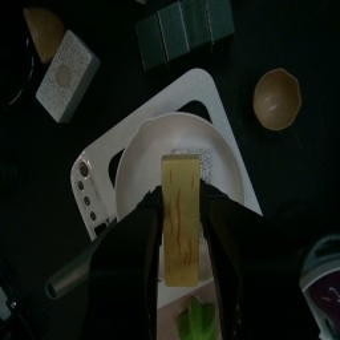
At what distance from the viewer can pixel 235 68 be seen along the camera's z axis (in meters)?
0.23

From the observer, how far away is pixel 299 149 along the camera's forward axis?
8.75 inches

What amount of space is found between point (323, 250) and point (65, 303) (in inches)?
11.95

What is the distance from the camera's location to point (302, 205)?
226 mm

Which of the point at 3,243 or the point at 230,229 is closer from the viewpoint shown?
the point at 230,229

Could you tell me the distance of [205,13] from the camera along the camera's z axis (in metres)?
0.19

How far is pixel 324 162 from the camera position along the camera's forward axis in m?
0.22

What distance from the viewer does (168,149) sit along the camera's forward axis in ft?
0.68

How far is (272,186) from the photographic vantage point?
22.9 centimetres

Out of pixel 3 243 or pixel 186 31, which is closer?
pixel 186 31

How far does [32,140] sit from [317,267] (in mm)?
332

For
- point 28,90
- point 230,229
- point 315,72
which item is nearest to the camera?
point 230,229

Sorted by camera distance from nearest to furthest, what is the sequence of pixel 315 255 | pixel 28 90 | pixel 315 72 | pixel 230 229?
pixel 230 229, pixel 315 255, pixel 315 72, pixel 28 90

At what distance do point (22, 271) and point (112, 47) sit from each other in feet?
0.83

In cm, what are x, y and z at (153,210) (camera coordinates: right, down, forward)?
(-0.9, 1.6, 10.5)

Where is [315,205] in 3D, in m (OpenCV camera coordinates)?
(0.157, 0.029, 0.224)

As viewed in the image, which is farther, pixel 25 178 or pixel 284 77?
pixel 25 178

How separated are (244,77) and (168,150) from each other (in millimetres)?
104

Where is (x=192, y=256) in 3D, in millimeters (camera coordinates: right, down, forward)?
(13, 41, 130)

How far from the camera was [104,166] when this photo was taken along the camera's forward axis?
0.730 ft

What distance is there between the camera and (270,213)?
231 millimetres

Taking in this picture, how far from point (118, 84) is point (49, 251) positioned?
18.8cm

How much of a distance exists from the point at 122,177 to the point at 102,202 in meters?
0.05
